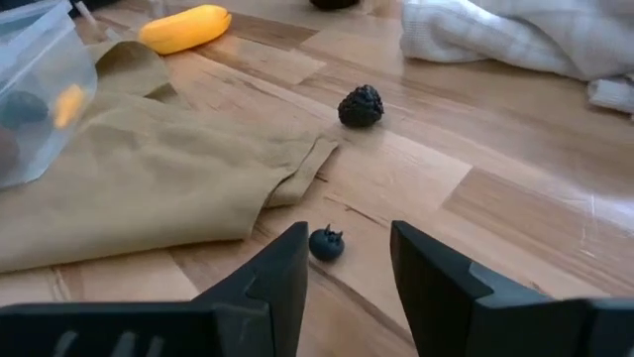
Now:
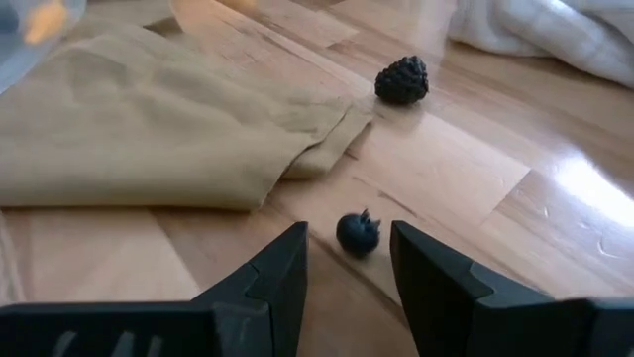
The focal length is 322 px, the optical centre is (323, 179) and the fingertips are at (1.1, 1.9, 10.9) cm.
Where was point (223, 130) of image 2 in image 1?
[217, 175]
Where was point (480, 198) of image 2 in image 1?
[429, 198]
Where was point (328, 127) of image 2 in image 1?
[300, 159]
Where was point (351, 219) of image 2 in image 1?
[318, 233]
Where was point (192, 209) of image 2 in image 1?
[199, 244]
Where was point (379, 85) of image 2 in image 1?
[341, 114]
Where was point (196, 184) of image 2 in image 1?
[198, 224]
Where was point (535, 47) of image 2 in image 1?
[476, 52]
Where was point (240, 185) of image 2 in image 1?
[232, 220]
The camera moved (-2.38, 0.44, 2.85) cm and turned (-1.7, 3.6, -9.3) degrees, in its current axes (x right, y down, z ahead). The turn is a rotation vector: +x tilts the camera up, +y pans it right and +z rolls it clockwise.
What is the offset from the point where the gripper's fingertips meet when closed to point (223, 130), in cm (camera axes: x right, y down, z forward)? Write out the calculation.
In image 1: (217, 175)
Lens distortion: small
With the camera's turn undone = (217, 175) rotated by (1.7, -3.6, 9.3) degrees = (197, 146)
Disparity in x = 197 - 223 = -26 px
Pixels from centre = 197 - 323 = -126 px
Depth = (focal length * move right - pixels from centre * move ahead) / disparity = (322 * (-2.38) - (-126) * 2.85) / (-26) = (-766.36 - (-359.1)) / (-26) = -407.26 / (-26) = 15.7 cm
Right of the camera = (x - centre x) * depth / focal length = (223 - 323) * 15.7 / 322 = -4.9 cm
Down from the camera = (y - centre y) * depth / focal length = (130 - 179) * 15.7 / 322 = -2.4 cm
From the fingertips = (right, down, depth) - fingertips = (-4.9, -2.4, 15.7) - (1.1, 1.9, 10.9) = (-6.0, -4.3, 4.8) cm
Is that point where the fingertips would close? no
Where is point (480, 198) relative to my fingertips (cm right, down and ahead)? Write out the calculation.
In image 1: (429, 198)
Lens distortion: small
With the camera's turn undone = (429, 198) rotated by (1.7, -3.6, 9.3) degrees = (403, 203)
Disparity in x = 403 - 480 = -77 px
Pixels from centre = 403 - 323 = 80 px
Depth = (focal length * move right - pixels from centre * move ahead) / disparity = (322 * (-2.38) - 80 * 2.85) / (-77) = (-766.36 - 228) / (-77) = -994.36 / (-77) = 12.9 cm
Right of the camera = (x - centre x) * depth / focal length = (480 - 323) * 12.9 / 322 = 6.3 cm
Down from the camera = (y - centre y) * depth / focal length = (198 - 179) * 12.9 / 322 = 0.8 cm
From the fingertips = (right, down, depth) - fingertips = (6.3, 0.8, 12.9) - (1.1, 1.9, 10.9) = (5.2, -1.1, 2.0) cm
Is that point where the fingertips would close? no
